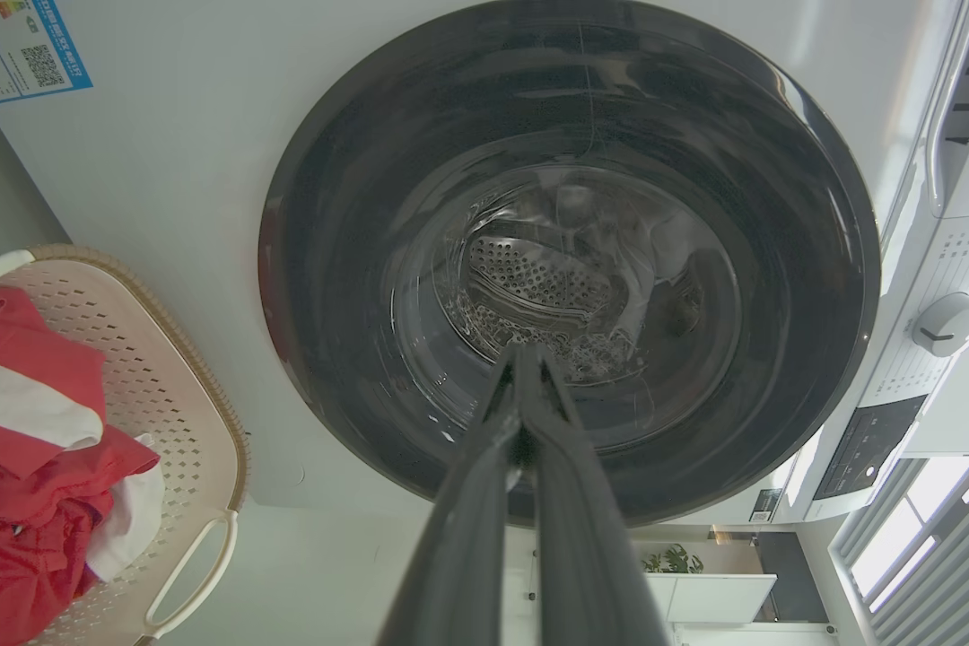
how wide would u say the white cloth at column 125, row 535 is 4.5 cm
